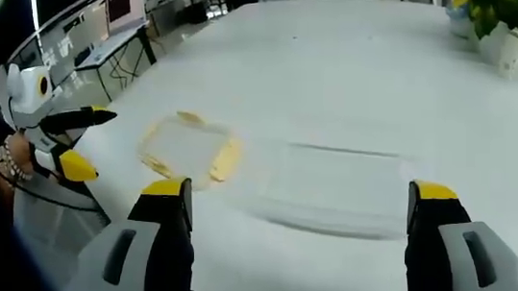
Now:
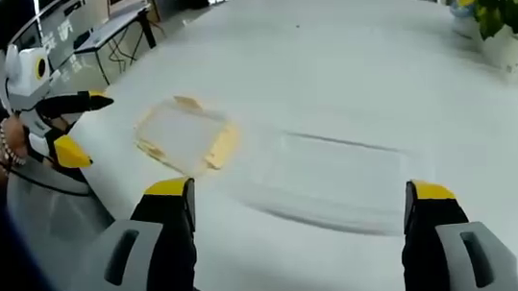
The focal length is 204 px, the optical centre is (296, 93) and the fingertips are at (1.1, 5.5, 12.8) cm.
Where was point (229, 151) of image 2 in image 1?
[232, 164]
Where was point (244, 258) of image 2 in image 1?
[249, 267]
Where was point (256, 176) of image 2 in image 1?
[259, 187]
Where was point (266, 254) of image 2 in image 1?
[271, 262]
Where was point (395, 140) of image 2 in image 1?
[395, 146]
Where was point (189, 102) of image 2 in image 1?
[192, 117]
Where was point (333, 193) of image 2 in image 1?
[335, 201]
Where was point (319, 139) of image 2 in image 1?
[321, 149]
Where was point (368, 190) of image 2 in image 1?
[370, 197]
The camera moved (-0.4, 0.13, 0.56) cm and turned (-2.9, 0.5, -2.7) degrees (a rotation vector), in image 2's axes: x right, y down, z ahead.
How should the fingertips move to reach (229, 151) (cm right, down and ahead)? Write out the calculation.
In image 1: (232, 164)
Lens distortion: small
Corrected for the turn = (232, 164) rotated by (2.9, -0.5, 2.7) degrees = (228, 150)
Parallax in x = 228 − 229 = -1 px, too small to triangulate
Estimated depth ≈ 25.0 cm
Right of the camera ≈ -8.8 cm
Down from the camera ≈ 7.6 cm
From the fingertips = (right, down, depth) − fingertips = (-8.8, 7.6, 25.0) − (1.1, 5.5, 12.8) = (-9.9, 2.1, 12.2) cm
Between the fingers? no
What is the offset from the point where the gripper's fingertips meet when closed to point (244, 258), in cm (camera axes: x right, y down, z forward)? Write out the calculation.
In image 1: (249, 267)
Lens distortion: too large to triangulate
Estimated depth ≈ 14.5 cm
Right of the camera ≈ -5.0 cm
Down from the camera ≈ 16.1 cm
From the fingertips = (right, down, depth) − fingertips = (-5.0, 16.1, 14.5) − (1.1, 5.5, 12.8) = (-6.1, 10.6, 1.7) cm
Between the fingers? no
